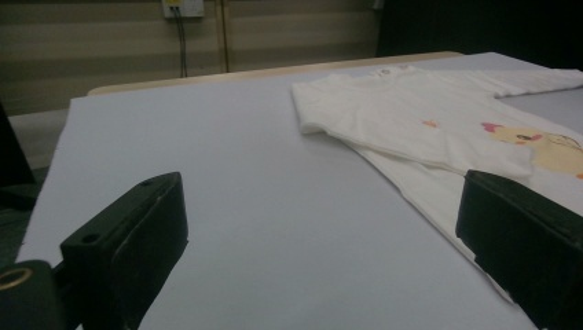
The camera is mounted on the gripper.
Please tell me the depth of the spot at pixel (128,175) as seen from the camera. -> 0.255 metres.
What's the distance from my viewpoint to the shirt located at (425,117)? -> 0.366 metres.
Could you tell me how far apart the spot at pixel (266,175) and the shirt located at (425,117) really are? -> 0.224 metres.
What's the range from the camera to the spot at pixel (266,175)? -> 0.262 metres.
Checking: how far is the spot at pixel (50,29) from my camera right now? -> 1.127 metres.
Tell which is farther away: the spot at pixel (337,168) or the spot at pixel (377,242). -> The spot at pixel (337,168).
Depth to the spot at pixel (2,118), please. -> 0.923 metres.
